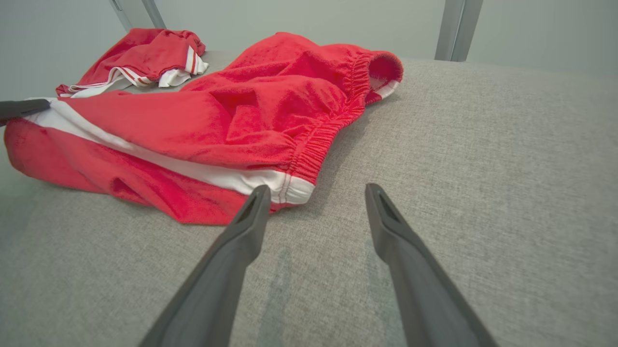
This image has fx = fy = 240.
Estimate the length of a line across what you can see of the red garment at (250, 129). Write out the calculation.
Actual span ≈ 30.7 cm
Edges: (64, 185), (395, 87)
Apparent span = sqrt((395 - 64)^2 + (185 - 87)^2) = 345 px
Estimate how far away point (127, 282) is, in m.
0.14
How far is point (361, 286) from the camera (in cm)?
11.8
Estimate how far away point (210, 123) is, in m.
0.16
